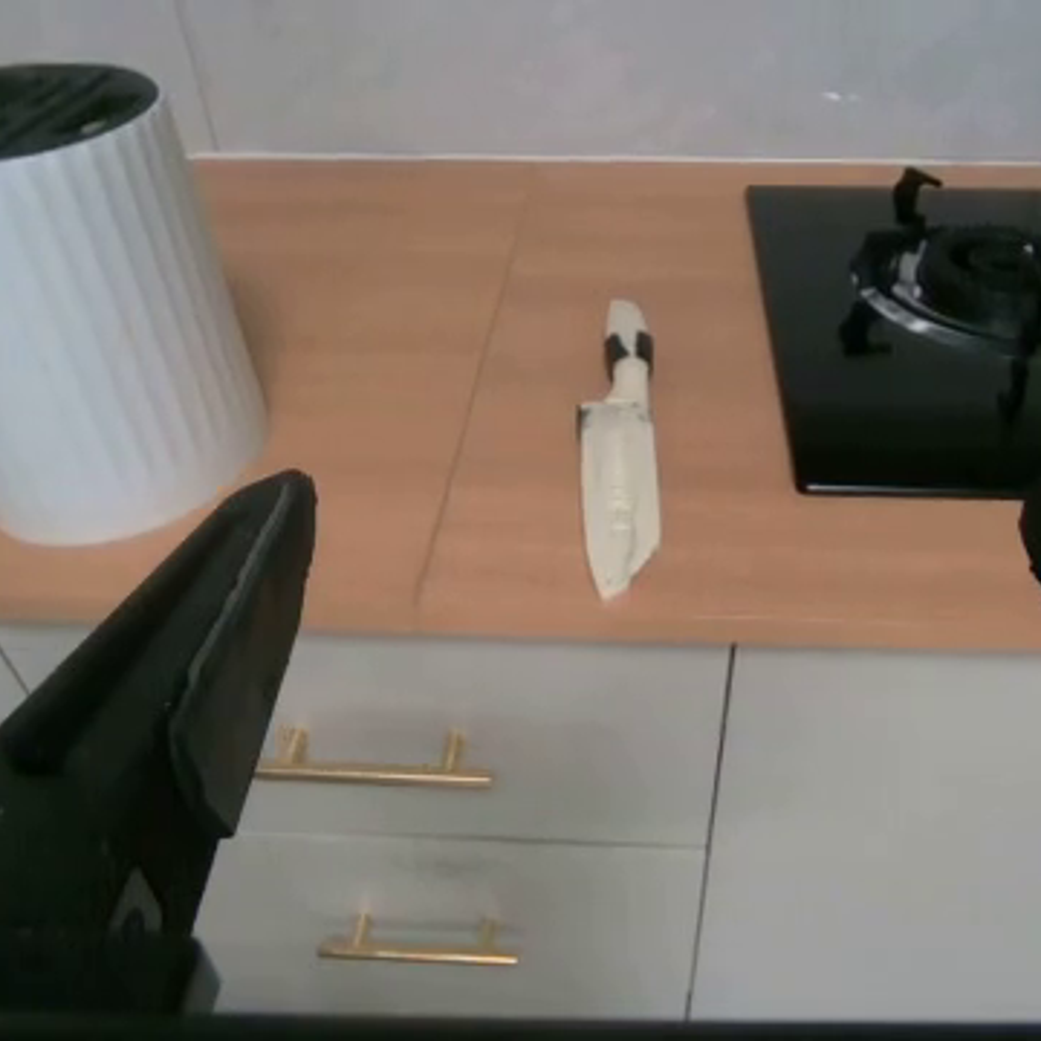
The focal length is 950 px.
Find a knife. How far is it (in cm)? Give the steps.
Location: (623, 484)
Edges: (580, 451), (655, 447)
Span in the image = sqrt((655 - 580)^2 + (451 - 447)^2) = 75 px
Actual span: about 4.3 cm
Depth = focal length * actual span / span in the image = 950 * 4.3 / 75 = 54.5 cm
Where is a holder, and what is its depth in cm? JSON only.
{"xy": [50, 305], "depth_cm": 40.6}
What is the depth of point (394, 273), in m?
0.721
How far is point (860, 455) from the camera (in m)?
0.555
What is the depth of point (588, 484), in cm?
52.3
